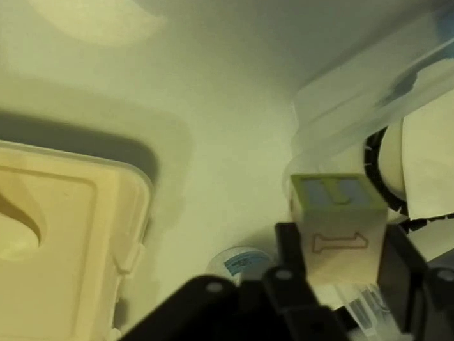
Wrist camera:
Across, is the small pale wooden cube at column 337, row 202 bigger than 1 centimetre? yes
